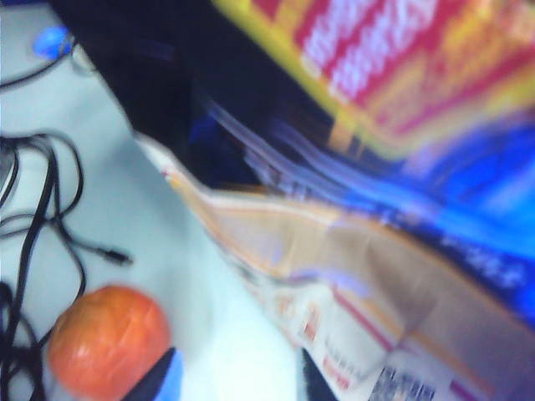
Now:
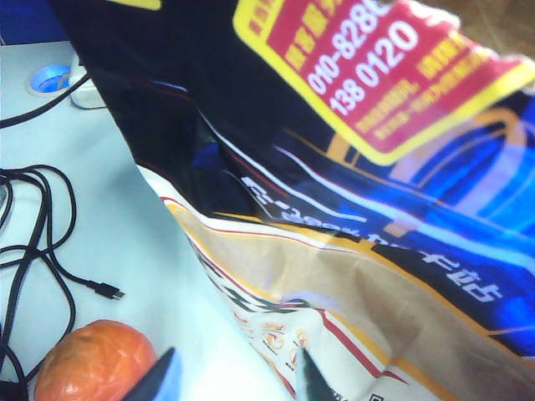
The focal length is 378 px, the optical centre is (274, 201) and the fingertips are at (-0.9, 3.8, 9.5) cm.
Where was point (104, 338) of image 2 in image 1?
[114, 304]
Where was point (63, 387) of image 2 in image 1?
[74, 350]
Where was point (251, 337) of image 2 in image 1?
[263, 308]
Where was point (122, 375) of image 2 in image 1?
[132, 340]
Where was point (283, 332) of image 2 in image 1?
[294, 305]
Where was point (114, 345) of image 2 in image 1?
[124, 311]
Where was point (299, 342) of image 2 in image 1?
[310, 314]
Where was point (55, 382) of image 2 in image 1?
[67, 345]
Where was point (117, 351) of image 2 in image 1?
[127, 317]
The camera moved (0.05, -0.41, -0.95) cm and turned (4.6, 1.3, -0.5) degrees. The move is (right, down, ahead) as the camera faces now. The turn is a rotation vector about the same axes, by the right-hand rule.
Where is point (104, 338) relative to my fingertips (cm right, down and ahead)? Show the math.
In image 1: (114, 304)
Lens distortion: small
With the camera's turn undone = (114, 304) rotated by (-4.6, -1.3, 0.5) degrees = (98, 337)
Shift in x = 98 - 104 = -6 px, too small to triangulate
Depth by eye ≈ 24.5 cm
Right of the camera = (x - centre x) · depth / focal length = (104 - 274) · 24.5 / 378 = -11.0 cm
Down from the camera = (y - centre y) · depth / focal length = (338 - 201) · 24.5 / 378 = 8.9 cm
Offset = (right, down, depth) - fingertips = (-11.0, 8.9, 24.5) - (-0.9, 3.8, 9.5) = (-10.1, 5.1, 15.0) cm
Between the fingers? no
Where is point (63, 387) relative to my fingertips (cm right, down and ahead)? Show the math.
In image 1: (74, 350)
Lens distortion: small
With the camera's turn undone = (74, 350) rotated by (-4.6, -1.3, 0.5) degrees = (54, 387)
Shift in x = 54 - 63 = -9 px, too small to triangulate
Depth by eye ≈ 22.6 cm
Right of the camera = (x - centre x) · depth / focal length = (63 - 274) · 22.6 / 378 = -12.6 cm
Down from the camera = (y - centre y) · depth / focal length = (387 - 201) · 22.6 / 378 = 11.1 cm
Offset = (right, down, depth) - fingertips = (-12.6, 11.1, 22.6) - (-0.9, 3.8, 9.5) = (-11.7, 7.3, 13.1) cm
Between the fingers? no
